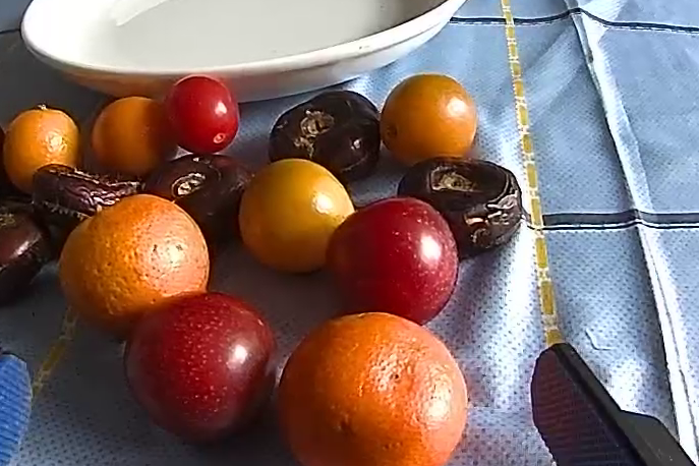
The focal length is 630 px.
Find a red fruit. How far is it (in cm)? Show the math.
Location: (394, 260)
Endpoints: (329, 244), (456, 268)
Size in pixels = √((456 - 329)² + (268 - 244)²) = 129 px
Actual size ≈ 3.7 cm
Depth = focal length · actual size / size in pixels = 630 · 3.7 / 129 = 18.1 cm
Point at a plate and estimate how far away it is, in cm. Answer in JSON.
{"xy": [276, 3], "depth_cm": 37.2}
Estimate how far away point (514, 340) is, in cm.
17.4
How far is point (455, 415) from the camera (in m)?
0.134
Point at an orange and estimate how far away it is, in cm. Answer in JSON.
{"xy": [371, 394], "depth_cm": 13.1}
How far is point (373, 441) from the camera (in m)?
0.127
